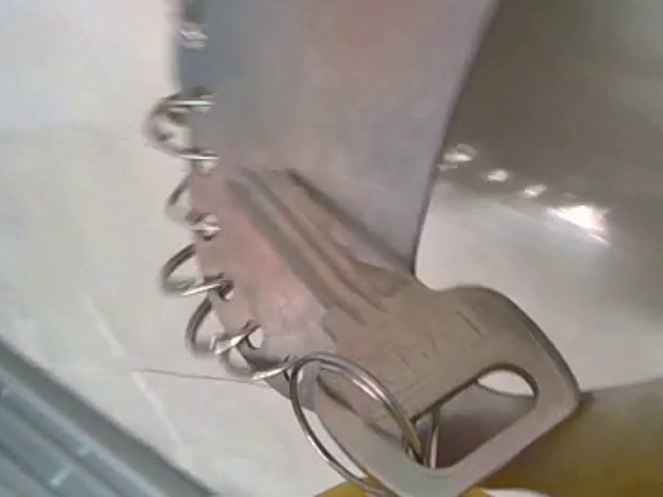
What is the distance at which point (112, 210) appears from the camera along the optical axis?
185 millimetres

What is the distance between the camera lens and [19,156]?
20.3 centimetres

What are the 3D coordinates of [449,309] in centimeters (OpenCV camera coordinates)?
(1.4, 0.7, 8.4)

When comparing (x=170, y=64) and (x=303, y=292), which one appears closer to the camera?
(x=303, y=292)

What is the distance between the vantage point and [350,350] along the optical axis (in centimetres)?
8.4

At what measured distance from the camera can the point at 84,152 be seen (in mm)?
183

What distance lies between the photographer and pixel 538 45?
104 millimetres

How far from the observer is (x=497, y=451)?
0.075 m

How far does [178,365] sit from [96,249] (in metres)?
0.037

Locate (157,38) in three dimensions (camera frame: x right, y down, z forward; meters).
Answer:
(-0.035, -0.043, 0.153)

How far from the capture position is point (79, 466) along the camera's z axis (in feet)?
0.807

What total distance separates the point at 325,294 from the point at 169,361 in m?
0.116

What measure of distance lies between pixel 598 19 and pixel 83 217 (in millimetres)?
142

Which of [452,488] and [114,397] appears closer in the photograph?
[452,488]

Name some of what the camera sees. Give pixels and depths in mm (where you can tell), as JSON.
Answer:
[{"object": "little split ring", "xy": [342, 421]}, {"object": "small silvery key", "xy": [436, 339], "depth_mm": 82}]

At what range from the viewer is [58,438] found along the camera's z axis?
249 millimetres

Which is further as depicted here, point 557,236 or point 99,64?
point 99,64

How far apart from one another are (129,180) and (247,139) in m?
0.080
